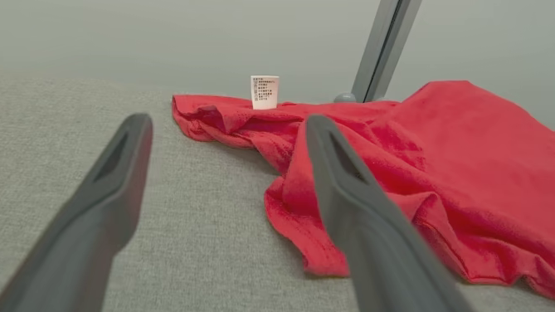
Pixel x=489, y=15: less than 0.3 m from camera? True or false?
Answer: false
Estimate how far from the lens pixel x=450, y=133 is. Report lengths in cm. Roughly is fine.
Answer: 38
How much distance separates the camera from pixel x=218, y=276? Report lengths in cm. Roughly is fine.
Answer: 22
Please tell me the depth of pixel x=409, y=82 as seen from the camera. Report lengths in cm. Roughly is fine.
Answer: 75
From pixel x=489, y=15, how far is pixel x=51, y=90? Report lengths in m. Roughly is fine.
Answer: 0.68
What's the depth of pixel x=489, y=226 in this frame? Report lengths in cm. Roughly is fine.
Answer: 27
